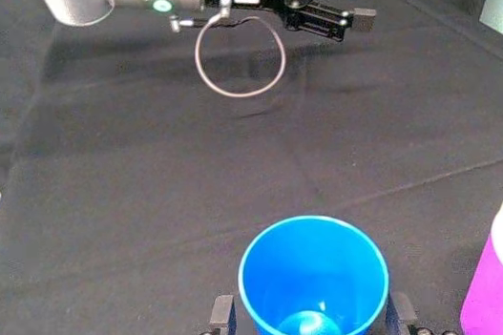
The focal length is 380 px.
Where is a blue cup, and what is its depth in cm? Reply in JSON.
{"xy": [314, 278], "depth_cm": 21.3}
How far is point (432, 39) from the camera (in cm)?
50.3
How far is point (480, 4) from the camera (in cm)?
71.4
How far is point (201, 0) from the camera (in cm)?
32.3
